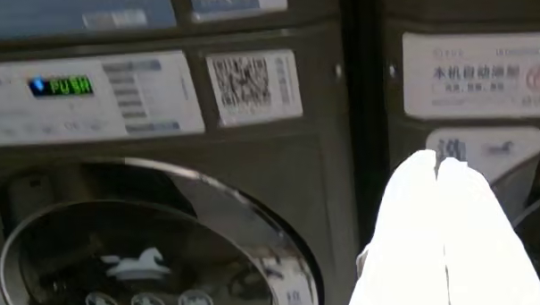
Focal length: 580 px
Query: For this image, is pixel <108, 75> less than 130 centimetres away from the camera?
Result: Yes.
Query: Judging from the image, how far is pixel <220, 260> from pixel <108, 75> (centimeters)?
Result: 31.5 centimetres.
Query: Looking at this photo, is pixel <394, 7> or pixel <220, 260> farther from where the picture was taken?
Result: Pixel <220, 260>.
